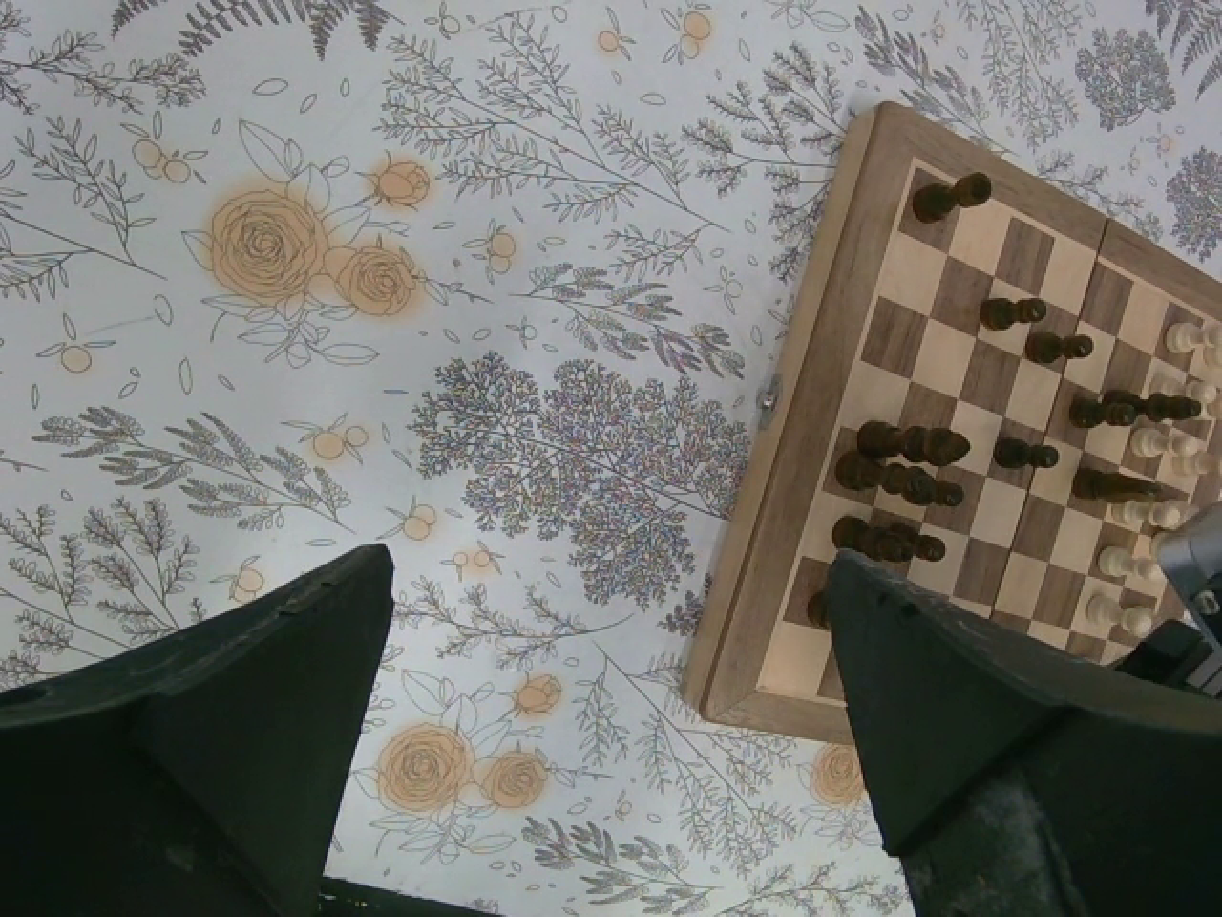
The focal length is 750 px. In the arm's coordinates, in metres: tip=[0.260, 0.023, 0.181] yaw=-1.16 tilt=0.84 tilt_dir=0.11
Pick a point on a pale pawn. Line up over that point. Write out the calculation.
Pale pawn: pixel (1186, 335)
Spot straight below the gripper: (474, 481)
Error right in the picture ≈ 0.367 m
Error up in the picture ≈ 0.076 m
Picture right, in the arm's axes = (cos(yaw), sin(yaw)) = (cos(-1.16), sin(-1.16)) = (0.399, -0.917)
Picture up, in the arm's axes = (-sin(yaw), cos(yaw)) = (0.917, 0.399)
Move = error right × picture right + error up × picture up = 0.367 × (0.399, -0.917) + 0.076 × (0.917, 0.399) = (0.216, -0.306) m
Goal = tip + move = (0.260, 0.023) + (0.216, -0.306) = (0.476, -0.283) m
Length of the move = √(0.216² + (-0.306)²) = 0.375 m
Already lined up (within 0.02 m)? 0.375 ≥ 0.02, so no
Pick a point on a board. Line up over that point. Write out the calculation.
Board: pixel (888, 344)
Spot straight below the gripper: (474, 481)
Error right in the picture ≈ 0.183 m
Error up in the picture ≈ 0.063 m
Picture right, in the arm's axes = (cos(yaw), sin(yaw)) = (cos(-1.16), sin(-1.16)) = (0.399, -0.917)
Picture up, in the arm's axes = (-sin(yaw), cos(yaw)) = (0.917, 0.399)
Move = error right × picture right + error up × picture up = 0.183 × (0.399, -0.917) + 0.063 × (0.917, 0.399) = (0.131, -0.143) m
Goal = tip + move = (0.260, 0.023) + (0.131, -0.143) = (0.391, -0.120) m
Length of the move = √(0.131² + (-0.143)²) = 0.194 m
Already lined up (within 0.02 m)? 0.194 ≥ 0.02, so no
